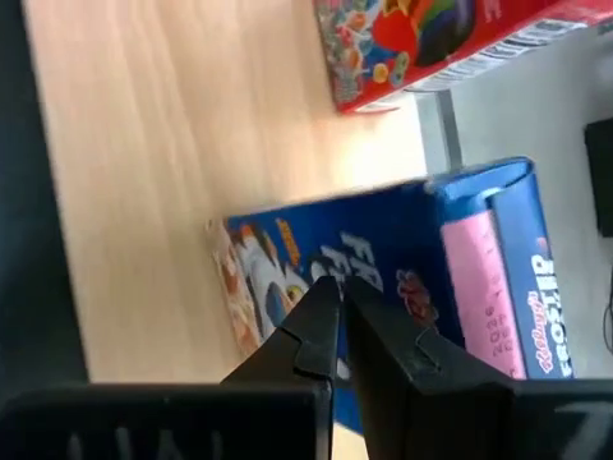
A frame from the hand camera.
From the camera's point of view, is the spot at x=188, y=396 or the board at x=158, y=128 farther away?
the board at x=158, y=128
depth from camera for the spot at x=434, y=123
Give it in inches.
61.0 in
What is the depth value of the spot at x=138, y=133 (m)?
0.171 m
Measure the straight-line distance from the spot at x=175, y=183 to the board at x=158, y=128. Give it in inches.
0.9 in
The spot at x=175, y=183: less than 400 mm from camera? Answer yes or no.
yes
